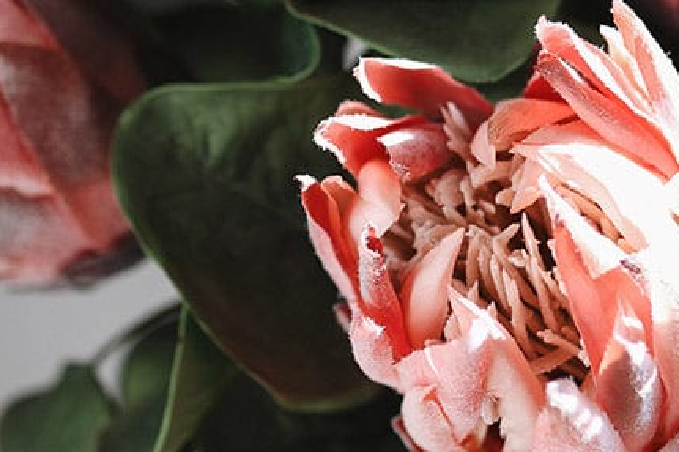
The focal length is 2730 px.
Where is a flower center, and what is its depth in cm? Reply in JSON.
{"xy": [492, 246], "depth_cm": 53.8}
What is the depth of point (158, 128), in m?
0.59
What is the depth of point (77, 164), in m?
0.61
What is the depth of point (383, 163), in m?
0.55
